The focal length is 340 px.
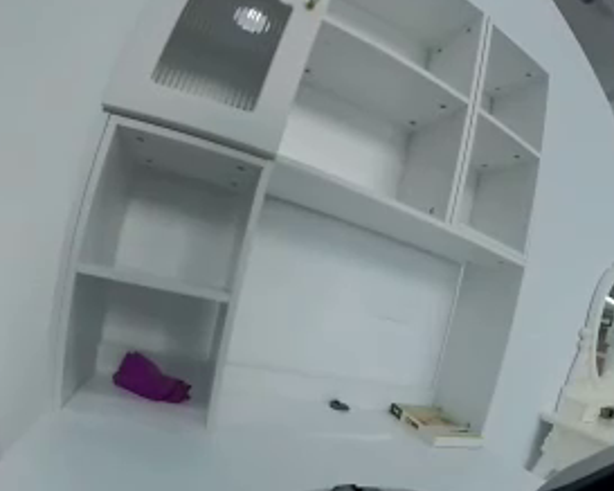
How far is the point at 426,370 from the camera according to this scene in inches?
38.16

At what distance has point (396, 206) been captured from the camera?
0.690 m

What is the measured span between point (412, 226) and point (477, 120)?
1.093 feet

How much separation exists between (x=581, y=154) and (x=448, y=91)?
1114mm

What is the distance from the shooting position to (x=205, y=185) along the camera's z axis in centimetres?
81.2

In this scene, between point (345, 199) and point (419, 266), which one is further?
point (419, 266)

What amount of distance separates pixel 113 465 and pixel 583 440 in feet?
5.320

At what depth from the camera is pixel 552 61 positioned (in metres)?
1.282

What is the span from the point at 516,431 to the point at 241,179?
1.416 meters

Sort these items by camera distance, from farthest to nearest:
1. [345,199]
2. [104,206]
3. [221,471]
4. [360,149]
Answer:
1. [360,149]
2. [345,199]
3. [104,206]
4. [221,471]

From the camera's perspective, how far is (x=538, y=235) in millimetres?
1169

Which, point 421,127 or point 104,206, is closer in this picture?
point 104,206

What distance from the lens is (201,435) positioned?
521 millimetres

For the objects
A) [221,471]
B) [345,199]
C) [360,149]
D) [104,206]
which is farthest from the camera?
[360,149]

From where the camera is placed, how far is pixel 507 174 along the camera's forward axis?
37.41 inches

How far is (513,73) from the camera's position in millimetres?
943

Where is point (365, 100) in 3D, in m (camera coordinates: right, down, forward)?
(0.147, -0.392, 0.899)

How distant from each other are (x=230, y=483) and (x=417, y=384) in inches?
28.71

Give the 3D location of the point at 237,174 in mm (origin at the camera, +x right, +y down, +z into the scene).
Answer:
(-136, -140, 681)

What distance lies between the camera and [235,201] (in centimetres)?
83.0

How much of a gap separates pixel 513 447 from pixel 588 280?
0.899m

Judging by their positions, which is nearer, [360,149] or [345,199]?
[345,199]

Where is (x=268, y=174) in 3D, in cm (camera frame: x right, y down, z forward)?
(-6.7, -12.4, 60.8)
